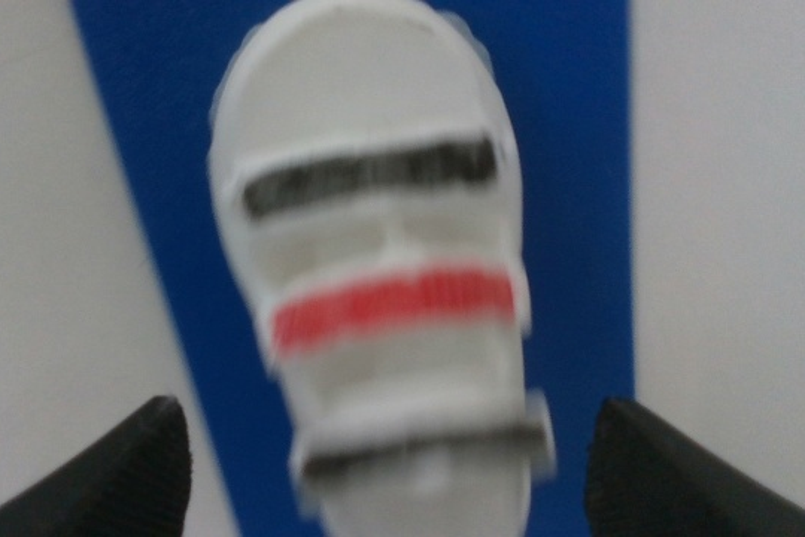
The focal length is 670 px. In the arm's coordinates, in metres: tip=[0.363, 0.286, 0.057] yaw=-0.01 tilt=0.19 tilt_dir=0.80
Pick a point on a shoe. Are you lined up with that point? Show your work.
Shoe: at (376, 299)
Going straight down, the gripper lands at: (385, 453)
Offset right in the picture ≈ -0.001 m
Offset up in the picture ≈ 0.027 m
Picture right, in the arm's axes = (cos(yaw), sin(yaw)) = (cos(-0.01), sin(-0.01)) = (1.000, -0.010)
Picture up, in the arm's axes = (-sin(yaw), cos(yaw)) = (0.010, 1.000)
Move = offset right × picture right + offset up × picture up = -0.001 × (1.000, -0.010) + 0.027 × (0.010, 1.000) = (-0.001, 0.027) m
Goal = tip + move = (0.363, 0.286) + (-0.001, 0.027) = (0.362, 0.313) m
Length of the move = √((-0.001)² + 0.027²) = 0.027 m
Lined up (within 0.02 m)? 0.027 ≥ 0.02, so no
